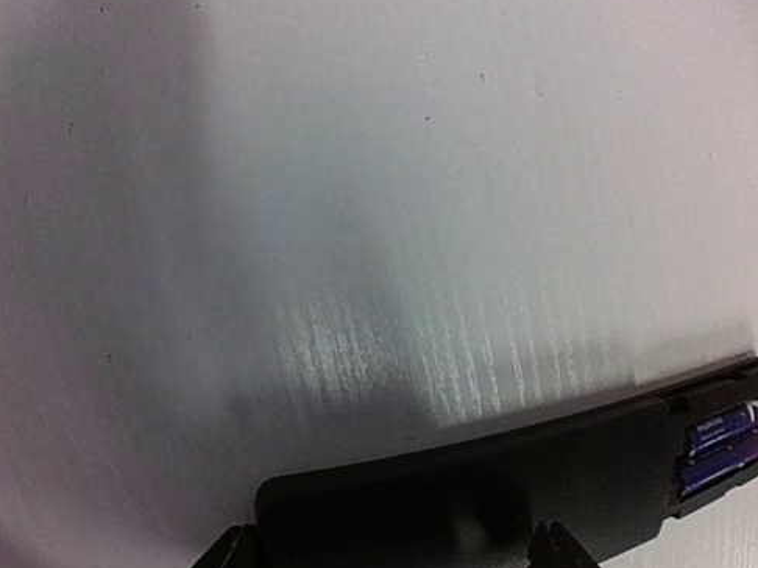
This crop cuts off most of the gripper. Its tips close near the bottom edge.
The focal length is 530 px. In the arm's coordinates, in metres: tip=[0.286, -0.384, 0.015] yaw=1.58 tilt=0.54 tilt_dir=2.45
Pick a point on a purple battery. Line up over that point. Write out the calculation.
Purple battery: at (719, 429)
Where the gripper would land: (394, 555)
Gap right in the picture ≈ 0.089 m
Gap up in the picture ≈ 0.012 m
Picture right, in the arm's axes = (cos(yaw), sin(yaw)) = (cos(1.58), sin(1.58)) = (-0.009, 1.000)
Picture up, in the arm's axes = (-sin(yaw), cos(yaw)) = (-1.000, -0.009)
Move = gap right × picture right + gap up × picture up = 0.089 × (-0.009, 1.000) + 0.012 × (-1.000, -0.009) = (-0.013, 0.089) m
New position = tip + move = (0.286, -0.384) + (-0.013, 0.089) = (0.273, -0.295) m
Length of the move = √((-0.013)² + 0.089²) = 0.090 m
Already lined up (within 0.02 m)? 0.090 ≥ 0.02, so no
